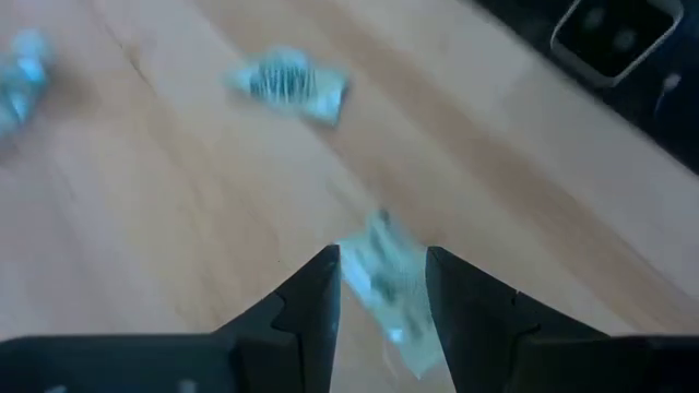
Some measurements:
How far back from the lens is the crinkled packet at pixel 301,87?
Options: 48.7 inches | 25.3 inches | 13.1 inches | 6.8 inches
6.8 inches
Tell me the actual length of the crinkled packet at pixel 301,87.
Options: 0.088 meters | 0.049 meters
0.049 meters
